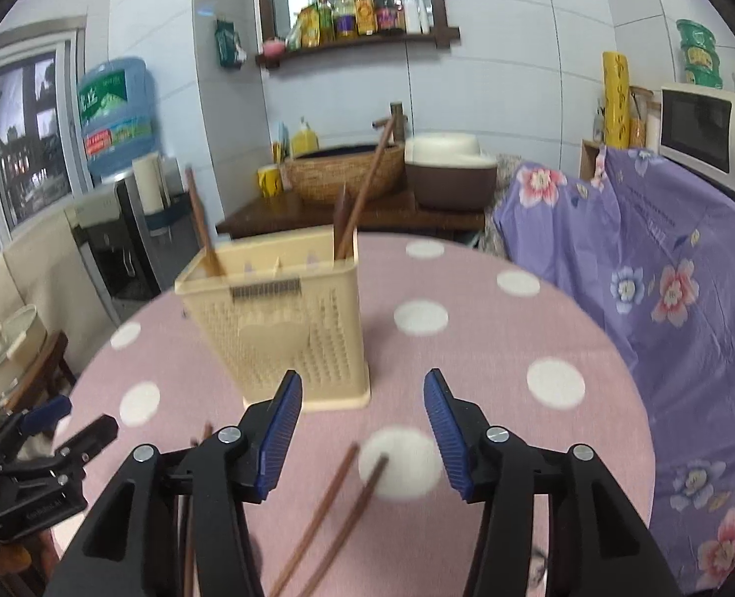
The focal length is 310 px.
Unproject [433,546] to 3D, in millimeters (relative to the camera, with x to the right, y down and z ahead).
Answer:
(49, 182, 165)

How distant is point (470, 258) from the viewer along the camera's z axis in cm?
51.2

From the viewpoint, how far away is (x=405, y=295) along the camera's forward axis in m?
0.44

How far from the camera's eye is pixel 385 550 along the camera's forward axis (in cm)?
16.6

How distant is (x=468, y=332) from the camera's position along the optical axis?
0.36 metres

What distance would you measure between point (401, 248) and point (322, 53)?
930 mm

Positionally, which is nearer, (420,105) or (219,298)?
(219,298)

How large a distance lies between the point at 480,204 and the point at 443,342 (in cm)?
47.8

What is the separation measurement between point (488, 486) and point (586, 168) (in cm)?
129.1

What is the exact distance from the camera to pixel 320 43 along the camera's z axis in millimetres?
790

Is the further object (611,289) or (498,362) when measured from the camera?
(611,289)

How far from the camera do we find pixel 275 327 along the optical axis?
222 mm

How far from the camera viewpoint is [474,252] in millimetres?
529

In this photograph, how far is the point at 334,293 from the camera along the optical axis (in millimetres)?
209

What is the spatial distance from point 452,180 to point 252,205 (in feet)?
2.25

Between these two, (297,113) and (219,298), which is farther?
(297,113)

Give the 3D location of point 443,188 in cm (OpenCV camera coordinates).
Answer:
(17.8, -25.6, 66.3)
